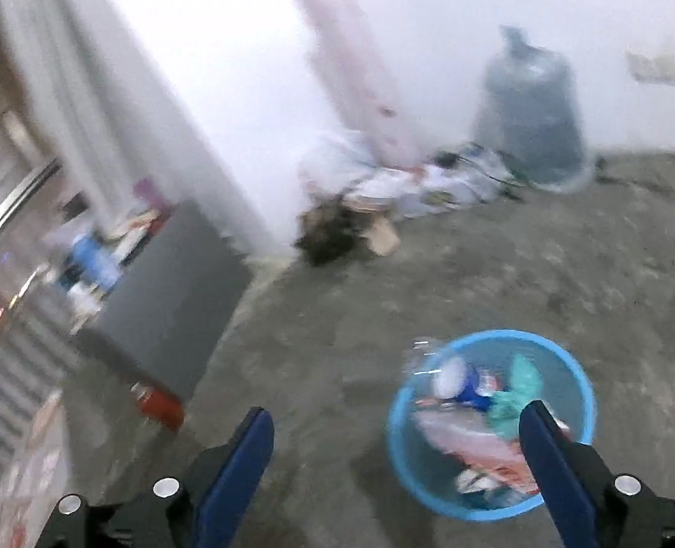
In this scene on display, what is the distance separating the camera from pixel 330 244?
1.16 m

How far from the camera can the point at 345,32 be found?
1.01 meters

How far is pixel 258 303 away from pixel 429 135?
33.60 inches

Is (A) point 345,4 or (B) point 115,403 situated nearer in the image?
(A) point 345,4

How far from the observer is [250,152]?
4.027 ft

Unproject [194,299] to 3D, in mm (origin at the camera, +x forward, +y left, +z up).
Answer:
(1172, 472, -72)

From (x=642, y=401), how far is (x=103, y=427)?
179.2cm

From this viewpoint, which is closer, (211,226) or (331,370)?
(331,370)

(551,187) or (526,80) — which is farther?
(551,187)

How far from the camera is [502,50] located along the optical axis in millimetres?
921

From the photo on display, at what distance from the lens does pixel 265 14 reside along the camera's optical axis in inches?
46.23

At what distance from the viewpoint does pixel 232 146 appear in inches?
46.27

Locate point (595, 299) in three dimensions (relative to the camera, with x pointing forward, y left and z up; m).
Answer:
(0.627, -0.514, -0.041)

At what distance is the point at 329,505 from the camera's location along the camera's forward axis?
0.61 m

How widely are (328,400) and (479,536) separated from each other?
1.467 ft

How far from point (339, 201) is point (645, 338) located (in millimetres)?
958

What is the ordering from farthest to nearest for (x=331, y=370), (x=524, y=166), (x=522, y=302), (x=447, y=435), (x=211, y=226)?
(x=211, y=226) > (x=524, y=166) > (x=331, y=370) > (x=522, y=302) > (x=447, y=435)

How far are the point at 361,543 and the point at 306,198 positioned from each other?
3.797 feet

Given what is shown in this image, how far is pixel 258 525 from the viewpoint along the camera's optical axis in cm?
65.0

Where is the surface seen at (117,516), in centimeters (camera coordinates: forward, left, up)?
(6.3, 5.4, -5.3)

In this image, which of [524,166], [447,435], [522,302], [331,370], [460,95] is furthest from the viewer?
[460,95]

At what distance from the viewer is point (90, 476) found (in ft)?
3.63

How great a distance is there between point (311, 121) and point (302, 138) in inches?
3.46
